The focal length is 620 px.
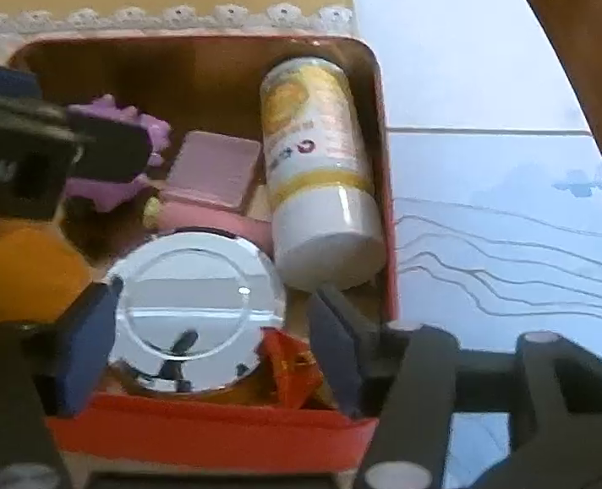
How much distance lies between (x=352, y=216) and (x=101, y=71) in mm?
154

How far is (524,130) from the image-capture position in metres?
0.337

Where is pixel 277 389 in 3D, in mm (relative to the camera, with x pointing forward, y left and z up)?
(222, 7, -52)

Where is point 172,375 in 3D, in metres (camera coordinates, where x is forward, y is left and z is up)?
(0.221, 0.045, -0.048)

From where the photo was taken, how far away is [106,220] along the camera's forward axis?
0.961 feet

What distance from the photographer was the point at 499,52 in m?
0.377

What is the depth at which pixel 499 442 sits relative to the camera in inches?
9.39

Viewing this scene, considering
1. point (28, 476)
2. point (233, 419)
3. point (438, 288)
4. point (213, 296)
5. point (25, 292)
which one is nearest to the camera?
point (28, 476)

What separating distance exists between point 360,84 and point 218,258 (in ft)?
0.344

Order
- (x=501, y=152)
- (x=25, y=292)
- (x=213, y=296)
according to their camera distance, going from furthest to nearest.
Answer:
1. (x=501, y=152)
2. (x=213, y=296)
3. (x=25, y=292)

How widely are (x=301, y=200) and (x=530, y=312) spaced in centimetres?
11.9

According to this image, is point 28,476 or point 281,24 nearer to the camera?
point 28,476

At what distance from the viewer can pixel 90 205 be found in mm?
291

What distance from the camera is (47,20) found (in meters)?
0.388

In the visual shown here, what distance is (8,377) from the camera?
0.253ft

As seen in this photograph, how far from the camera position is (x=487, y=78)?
36.2 centimetres

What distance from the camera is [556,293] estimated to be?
27.8cm

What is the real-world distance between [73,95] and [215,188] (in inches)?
3.84

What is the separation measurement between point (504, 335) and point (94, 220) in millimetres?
198

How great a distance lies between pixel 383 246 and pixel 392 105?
137 mm

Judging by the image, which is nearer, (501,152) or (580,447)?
(580,447)

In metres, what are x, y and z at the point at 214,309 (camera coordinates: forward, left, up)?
(0.234, 0.032, -0.025)

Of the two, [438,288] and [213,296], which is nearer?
[213,296]
